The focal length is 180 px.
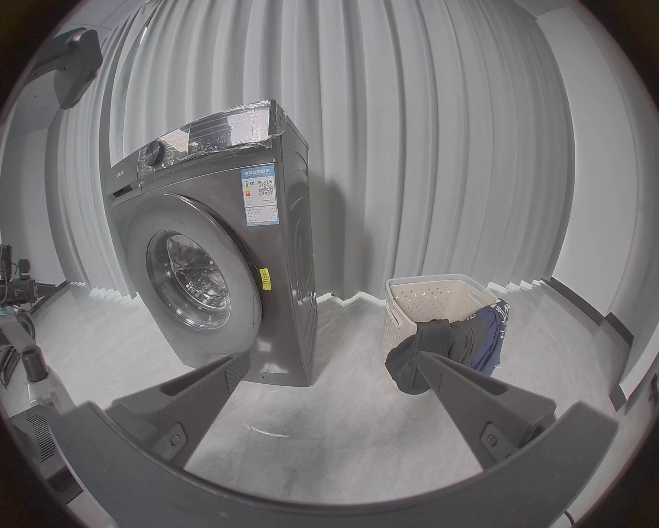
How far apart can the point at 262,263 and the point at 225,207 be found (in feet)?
0.456

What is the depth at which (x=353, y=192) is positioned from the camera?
822mm

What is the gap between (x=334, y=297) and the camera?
1124 millimetres

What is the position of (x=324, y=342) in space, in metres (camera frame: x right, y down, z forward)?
(-0.026, 0.371, 0.800)

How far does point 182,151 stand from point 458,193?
1.131 metres

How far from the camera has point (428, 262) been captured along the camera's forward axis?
3.365 ft

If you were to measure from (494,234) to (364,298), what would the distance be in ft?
3.192

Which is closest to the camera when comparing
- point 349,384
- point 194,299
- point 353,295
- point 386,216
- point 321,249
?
point 194,299

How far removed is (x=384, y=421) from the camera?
1.495 feet

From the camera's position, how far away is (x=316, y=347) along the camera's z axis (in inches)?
30.51

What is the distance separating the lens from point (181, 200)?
0.896ft

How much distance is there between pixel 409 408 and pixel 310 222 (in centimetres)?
77.0

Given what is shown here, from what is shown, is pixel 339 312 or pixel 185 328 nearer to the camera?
pixel 185 328

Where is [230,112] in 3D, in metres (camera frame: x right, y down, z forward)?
(-0.184, -0.282, 0.243)

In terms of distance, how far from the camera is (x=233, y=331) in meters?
0.415

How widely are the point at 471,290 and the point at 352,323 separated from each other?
1.919 ft

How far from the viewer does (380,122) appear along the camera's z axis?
69.6 centimetres

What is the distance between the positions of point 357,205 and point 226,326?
0.764m

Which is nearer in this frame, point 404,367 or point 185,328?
point 404,367

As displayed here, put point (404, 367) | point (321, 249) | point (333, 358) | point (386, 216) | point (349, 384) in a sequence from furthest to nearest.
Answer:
point (321, 249), point (386, 216), point (333, 358), point (349, 384), point (404, 367)

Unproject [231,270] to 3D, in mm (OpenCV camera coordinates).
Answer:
(-201, 13, 337)

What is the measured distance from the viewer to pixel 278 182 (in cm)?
30.2
